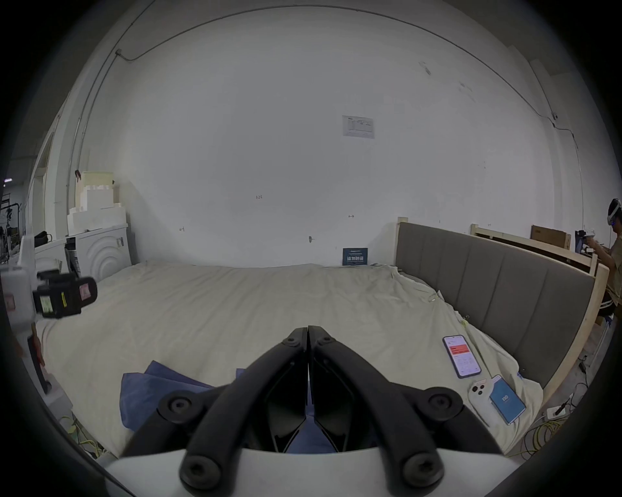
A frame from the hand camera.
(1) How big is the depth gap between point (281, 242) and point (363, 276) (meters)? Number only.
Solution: 0.236
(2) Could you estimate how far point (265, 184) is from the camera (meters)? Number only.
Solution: 1.131
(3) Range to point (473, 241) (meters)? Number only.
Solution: 0.474
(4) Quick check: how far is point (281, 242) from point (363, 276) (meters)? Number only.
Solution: 0.573
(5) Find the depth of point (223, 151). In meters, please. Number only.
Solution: 1.068
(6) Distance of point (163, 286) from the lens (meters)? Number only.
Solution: 0.757
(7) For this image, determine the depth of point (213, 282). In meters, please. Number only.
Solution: 0.877
